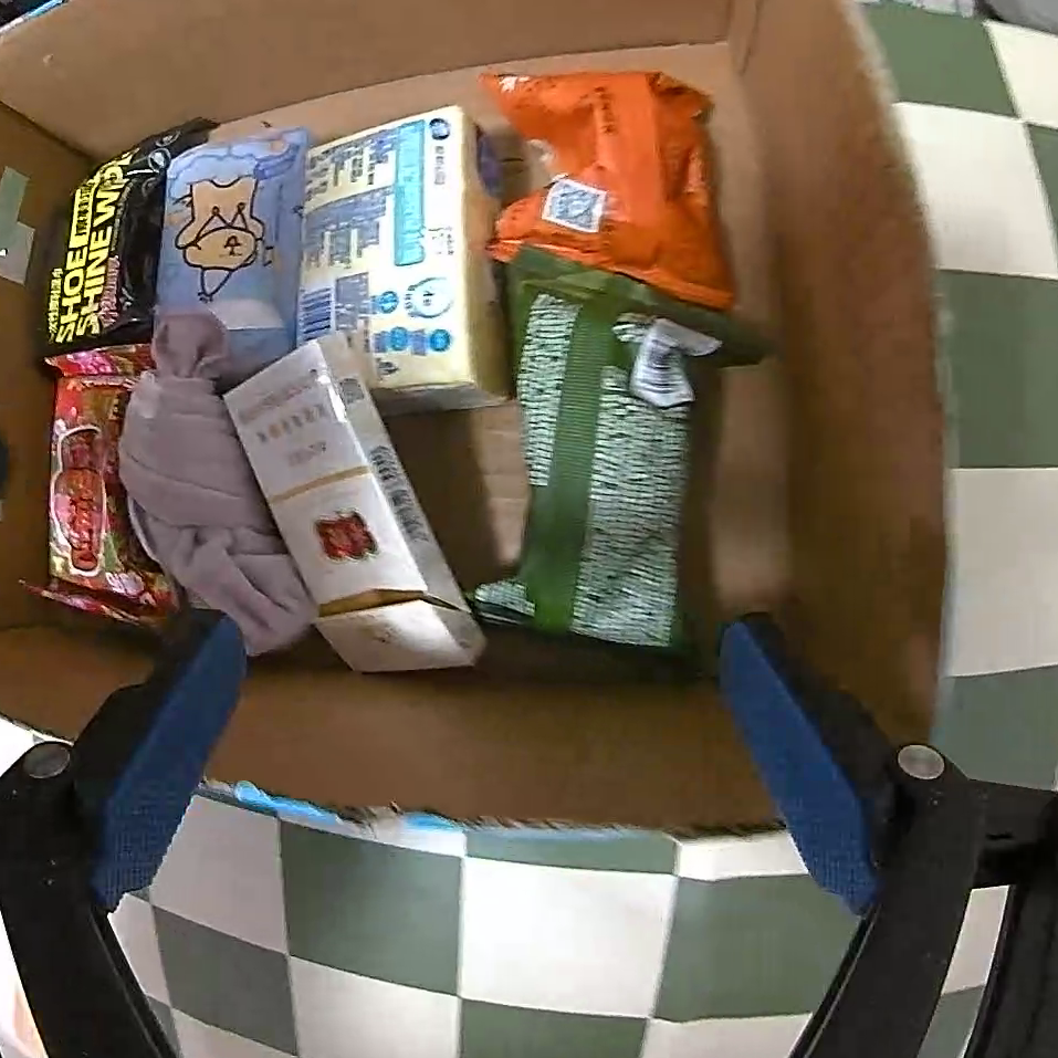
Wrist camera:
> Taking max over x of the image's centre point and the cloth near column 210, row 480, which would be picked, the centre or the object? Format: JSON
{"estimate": "the centre"}
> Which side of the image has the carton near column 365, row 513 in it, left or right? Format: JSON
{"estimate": "left"}
